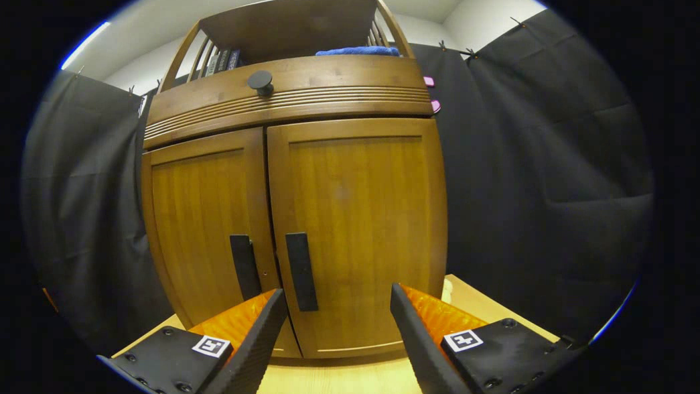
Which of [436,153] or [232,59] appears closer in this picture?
[436,153]

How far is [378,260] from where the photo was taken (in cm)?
32.4

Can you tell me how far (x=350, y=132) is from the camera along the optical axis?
305 mm

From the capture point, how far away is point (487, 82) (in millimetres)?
852

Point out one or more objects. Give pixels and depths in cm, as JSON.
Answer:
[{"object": "cabinet", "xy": [318, 220], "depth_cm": 31.0}]

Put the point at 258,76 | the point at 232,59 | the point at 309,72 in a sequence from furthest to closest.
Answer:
the point at 232,59 → the point at 309,72 → the point at 258,76

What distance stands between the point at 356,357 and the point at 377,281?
340 mm

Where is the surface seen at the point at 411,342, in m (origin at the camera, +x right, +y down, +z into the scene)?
(0.035, 0.087, 0.085)

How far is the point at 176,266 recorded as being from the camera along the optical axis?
0.934ft

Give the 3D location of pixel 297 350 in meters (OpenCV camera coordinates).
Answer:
(-0.102, 0.369, 0.330)

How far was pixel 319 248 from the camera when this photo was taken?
313mm

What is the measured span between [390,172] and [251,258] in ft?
0.84

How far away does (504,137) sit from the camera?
0.85 m

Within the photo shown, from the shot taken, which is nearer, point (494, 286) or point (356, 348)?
point (356, 348)

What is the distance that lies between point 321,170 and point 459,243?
912 millimetres

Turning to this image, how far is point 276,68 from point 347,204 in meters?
0.30

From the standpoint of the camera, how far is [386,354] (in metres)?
0.42

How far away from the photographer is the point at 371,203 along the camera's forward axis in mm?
315
